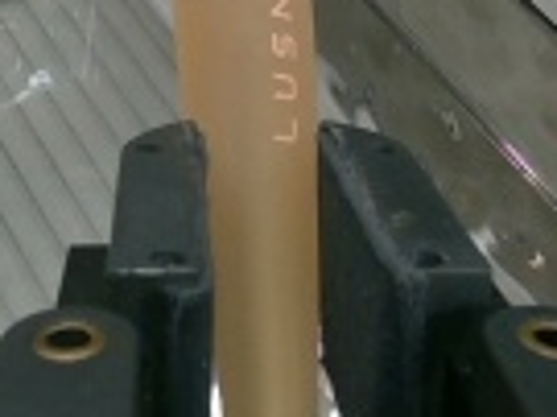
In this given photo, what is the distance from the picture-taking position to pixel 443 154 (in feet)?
0.67

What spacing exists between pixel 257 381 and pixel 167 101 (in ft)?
0.62

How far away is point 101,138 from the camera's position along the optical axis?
258mm

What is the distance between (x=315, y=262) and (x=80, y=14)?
212 mm

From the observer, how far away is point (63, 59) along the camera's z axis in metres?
0.27

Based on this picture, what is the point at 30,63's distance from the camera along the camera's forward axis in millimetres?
266

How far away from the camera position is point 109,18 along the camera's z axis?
283mm

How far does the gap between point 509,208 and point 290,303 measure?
114 millimetres

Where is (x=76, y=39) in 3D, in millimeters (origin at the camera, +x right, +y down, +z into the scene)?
(-64, -54, 276)

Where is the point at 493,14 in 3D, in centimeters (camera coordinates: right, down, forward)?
(5.2, -4.8, 22.4)

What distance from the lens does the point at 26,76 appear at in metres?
0.26

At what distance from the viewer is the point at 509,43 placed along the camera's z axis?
22.4 cm

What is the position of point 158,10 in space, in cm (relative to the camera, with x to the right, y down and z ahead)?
(-4.0, -6.6, 29.0)

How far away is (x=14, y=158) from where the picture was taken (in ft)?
0.81

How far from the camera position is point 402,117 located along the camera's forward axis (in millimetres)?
211
